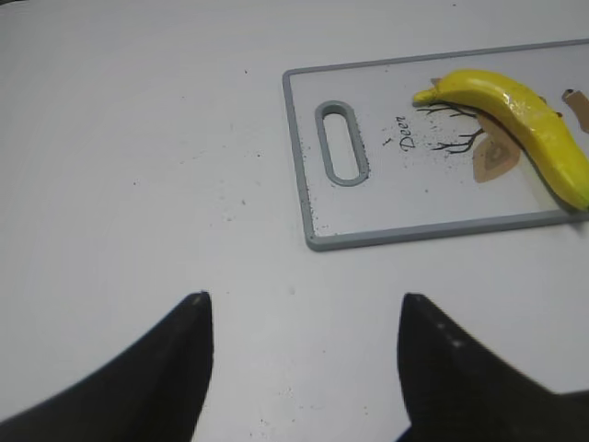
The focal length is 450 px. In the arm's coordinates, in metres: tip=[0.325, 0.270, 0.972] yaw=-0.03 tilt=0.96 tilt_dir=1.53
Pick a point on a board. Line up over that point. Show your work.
Board: at (313, 184)
Where the gripper would land: below the image
Error right in the image ≈ 0.013 m
Error up in the image ≈ 0.206 m
Image right, in the arm's axes = (cos(yaw), sin(yaw)) = (cos(-0.03), sin(-0.03)) = (1.000, -0.030)
Image up, in the arm's axes = (-sin(yaw), cos(yaw)) = (0.030, 1.000)
Move = error right × image right + error up × image up = 0.013 × (1.000, -0.030) + 0.206 × (0.030, 1.000) = (0.019, 0.206) m
Target = tip + move = (0.325, 0.270) + (0.019, 0.206) = (0.344, 0.476) m
Distance to move = √(0.019² + 0.206²) = 0.207 m
Lined up already (within 0.02 m)? 0.207 ≥ 0.02, so no
